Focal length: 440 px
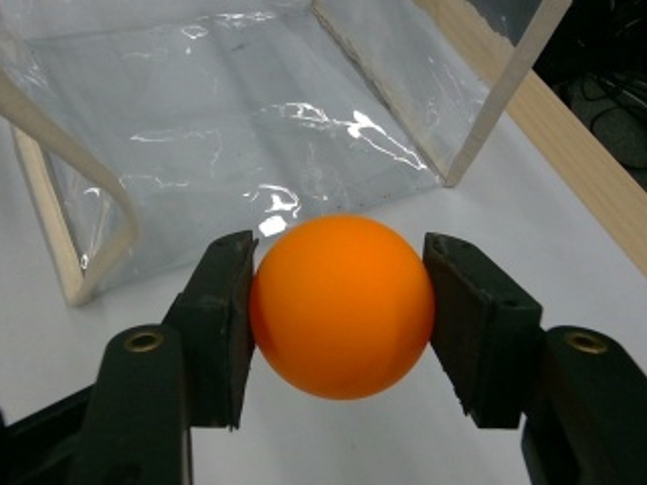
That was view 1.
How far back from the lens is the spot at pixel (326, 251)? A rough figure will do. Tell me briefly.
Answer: About 3 inches from the camera.
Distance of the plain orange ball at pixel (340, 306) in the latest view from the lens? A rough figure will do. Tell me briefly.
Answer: It's about 3 inches away.
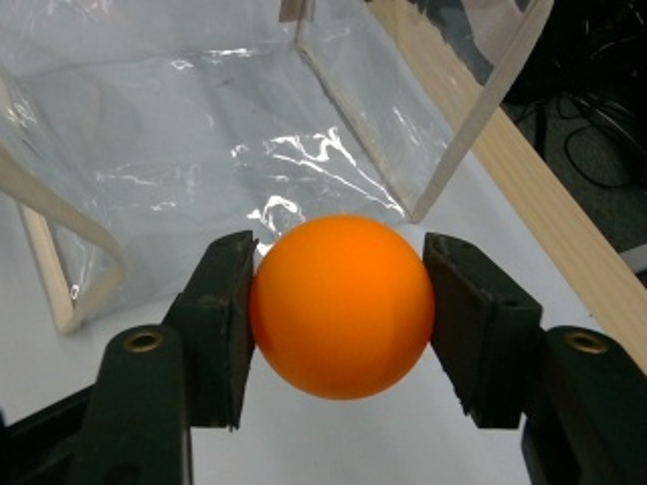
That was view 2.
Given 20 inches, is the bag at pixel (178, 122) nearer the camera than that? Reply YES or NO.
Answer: YES
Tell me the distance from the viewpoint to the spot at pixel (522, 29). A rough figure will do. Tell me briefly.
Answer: It's 7 inches away.
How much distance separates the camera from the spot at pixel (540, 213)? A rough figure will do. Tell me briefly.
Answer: 16 inches, roughly.
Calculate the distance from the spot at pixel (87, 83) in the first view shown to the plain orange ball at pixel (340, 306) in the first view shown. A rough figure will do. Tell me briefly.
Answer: Best guess: 11 inches.
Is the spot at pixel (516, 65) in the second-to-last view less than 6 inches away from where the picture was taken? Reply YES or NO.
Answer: NO
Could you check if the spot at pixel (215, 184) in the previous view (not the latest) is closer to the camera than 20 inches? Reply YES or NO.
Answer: YES
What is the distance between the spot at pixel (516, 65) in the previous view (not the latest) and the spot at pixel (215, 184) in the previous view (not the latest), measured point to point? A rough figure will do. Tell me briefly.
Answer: They're about 7 inches apart.
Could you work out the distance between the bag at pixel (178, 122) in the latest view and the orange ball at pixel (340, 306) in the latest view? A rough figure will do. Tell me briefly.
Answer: Straight line: 11 inches.
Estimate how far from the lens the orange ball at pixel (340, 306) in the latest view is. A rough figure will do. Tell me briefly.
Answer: I'd estimate 3 inches.
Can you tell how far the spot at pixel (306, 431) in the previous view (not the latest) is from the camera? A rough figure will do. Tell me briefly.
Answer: I'd say 8 inches.
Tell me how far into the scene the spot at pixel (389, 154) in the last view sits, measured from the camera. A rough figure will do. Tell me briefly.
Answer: Estimated at 14 inches.
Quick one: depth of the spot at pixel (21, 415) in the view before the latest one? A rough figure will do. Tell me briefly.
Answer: Somewhere near 7 inches.
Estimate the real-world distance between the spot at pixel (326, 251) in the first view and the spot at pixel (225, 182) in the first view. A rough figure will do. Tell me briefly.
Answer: The distance is about 8 inches.
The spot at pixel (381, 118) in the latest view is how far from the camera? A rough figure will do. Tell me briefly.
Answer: It's 14 inches away.
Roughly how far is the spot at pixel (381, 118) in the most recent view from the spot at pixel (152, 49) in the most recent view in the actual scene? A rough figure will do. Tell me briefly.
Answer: Just about 8 inches.
